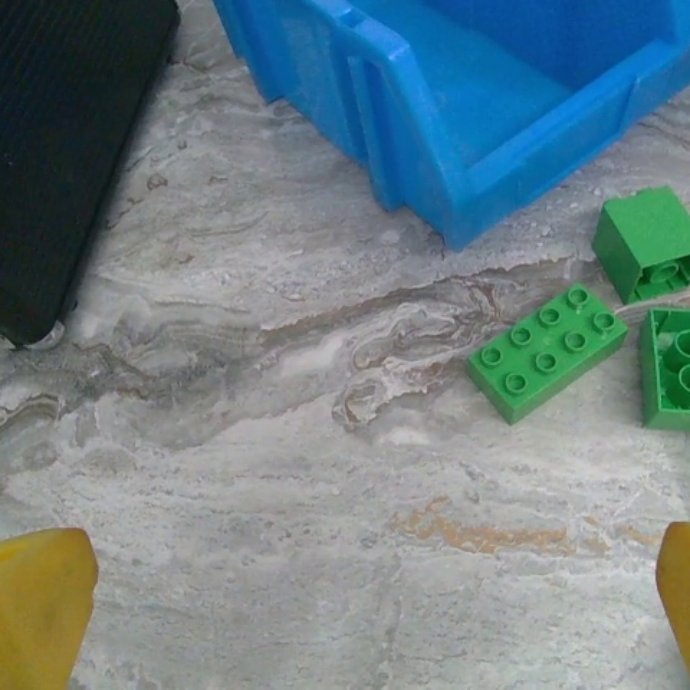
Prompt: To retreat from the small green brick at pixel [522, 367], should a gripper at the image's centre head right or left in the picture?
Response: left

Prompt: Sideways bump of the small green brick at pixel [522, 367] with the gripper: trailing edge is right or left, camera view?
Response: left

